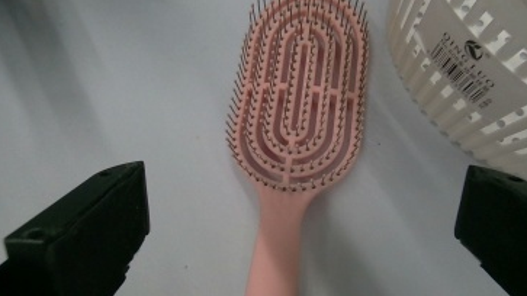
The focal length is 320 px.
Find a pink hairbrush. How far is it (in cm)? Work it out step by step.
Position in the image: (296, 116)
Endpoints: (228, 143), (355, 152)
Span in pixels = √((355 − 228)² + (152 − 143)²) = 127 px
Physical span ≈ 6.9 cm
Distance from the camera = focal length × physical span / span in pixels = 320 × 6.9 / 127 = 17.4 cm
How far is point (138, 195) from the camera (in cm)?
8.3
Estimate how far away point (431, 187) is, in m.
0.17
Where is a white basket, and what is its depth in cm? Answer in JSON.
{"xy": [482, 28], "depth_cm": 10.3}
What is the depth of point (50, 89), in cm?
20.8
